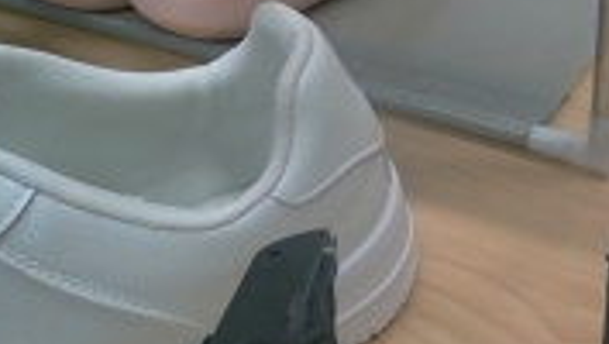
Pixel x=449, y=297 — depth?
25.5 centimeters
How far is pixel x=428, y=56 from where the picture was taken?
35.8 centimeters
What's the length of the vector from pixel x=73, y=146 to pixel x=565, y=208?
17.3 centimeters
What depth would a depth sensor at the camera report for pixel x=565, y=208?
27.2 centimeters
delta depth pixel x=173, y=36 vs pixel x=283, y=173?
20.5 centimeters
